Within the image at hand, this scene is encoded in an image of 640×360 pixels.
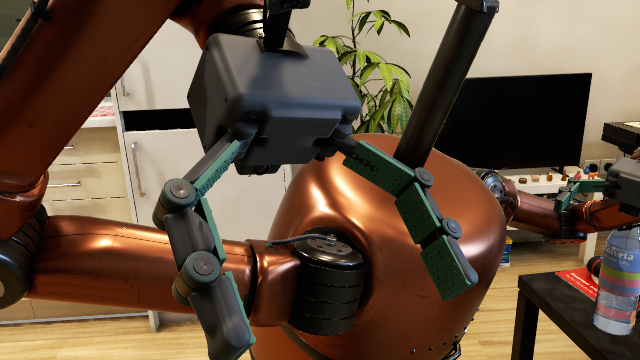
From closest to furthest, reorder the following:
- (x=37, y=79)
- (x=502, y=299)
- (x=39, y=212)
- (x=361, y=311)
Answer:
1. (x=37, y=79)
2. (x=39, y=212)
3. (x=361, y=311)
4. (x=502, y=299)

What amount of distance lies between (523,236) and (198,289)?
109.19 inches

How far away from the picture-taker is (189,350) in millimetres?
1896

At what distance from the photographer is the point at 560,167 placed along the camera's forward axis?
2408mm

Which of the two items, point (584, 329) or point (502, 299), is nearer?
point (584, 329)

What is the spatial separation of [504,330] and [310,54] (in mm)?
1933

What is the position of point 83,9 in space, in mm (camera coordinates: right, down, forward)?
(-150, -108, 303)

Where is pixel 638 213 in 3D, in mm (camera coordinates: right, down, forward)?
(544, 57, 815)

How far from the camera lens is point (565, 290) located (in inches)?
55.04

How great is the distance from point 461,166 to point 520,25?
1811 mm

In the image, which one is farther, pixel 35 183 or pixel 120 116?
pixel 120 116

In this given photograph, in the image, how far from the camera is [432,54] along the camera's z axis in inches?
93.16

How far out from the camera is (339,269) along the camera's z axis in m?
0.572

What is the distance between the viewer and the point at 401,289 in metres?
0.649

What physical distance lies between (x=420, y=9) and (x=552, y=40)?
0.693 metres

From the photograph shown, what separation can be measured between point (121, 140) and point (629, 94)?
2477 millimetres

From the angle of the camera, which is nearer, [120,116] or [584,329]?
[584,329]

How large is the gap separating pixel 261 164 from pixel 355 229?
360 mm

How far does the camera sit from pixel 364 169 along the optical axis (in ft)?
1.067

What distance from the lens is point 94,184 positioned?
1875 mm

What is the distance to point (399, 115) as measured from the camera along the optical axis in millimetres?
1720

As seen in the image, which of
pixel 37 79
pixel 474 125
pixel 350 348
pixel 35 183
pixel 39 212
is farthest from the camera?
pixel 474 125

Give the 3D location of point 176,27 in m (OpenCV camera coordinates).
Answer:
(-0.496, -0.527, 1.649)
